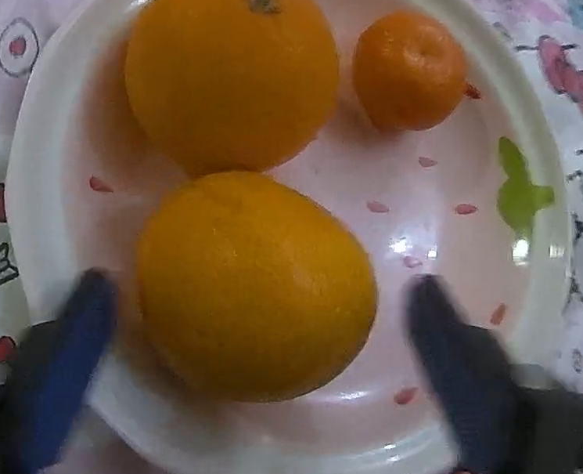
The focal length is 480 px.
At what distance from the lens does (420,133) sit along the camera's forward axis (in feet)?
0.607

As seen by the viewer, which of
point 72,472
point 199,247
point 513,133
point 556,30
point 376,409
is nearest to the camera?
point 199,247

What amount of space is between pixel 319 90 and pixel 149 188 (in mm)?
59

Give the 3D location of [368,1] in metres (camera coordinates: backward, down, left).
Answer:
(-0.170, -0.090, -0.031)

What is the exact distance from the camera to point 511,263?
0.179 metres

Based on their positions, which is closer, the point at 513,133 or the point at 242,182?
the point at 242,182

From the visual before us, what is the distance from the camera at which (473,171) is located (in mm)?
188

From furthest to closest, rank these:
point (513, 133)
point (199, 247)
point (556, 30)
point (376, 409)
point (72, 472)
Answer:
point (556, 30) > point (513, 133) > point (376, 409) > point (72, 472) > point (199, 247)

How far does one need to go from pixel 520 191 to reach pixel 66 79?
0.172 metres

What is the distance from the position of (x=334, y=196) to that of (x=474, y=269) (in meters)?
0.065

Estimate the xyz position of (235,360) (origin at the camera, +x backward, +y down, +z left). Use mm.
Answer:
(-98, 26, 11)

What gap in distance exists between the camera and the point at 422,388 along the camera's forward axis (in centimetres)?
16.2

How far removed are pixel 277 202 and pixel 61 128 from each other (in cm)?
6.5

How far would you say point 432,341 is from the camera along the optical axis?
0.319 feet

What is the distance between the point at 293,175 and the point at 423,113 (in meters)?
0.050

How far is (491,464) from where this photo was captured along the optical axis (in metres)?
0.068

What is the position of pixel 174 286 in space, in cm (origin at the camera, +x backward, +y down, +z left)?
(-9.7, 1.0, 2.4)

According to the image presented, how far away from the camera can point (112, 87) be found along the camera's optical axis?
0.423 ft

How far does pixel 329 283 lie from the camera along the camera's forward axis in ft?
0.324

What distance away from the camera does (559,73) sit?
0.674ft

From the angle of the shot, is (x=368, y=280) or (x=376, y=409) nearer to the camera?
(x=368, y=280)

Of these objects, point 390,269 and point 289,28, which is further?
point 390,269

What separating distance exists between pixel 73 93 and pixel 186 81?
0.036m
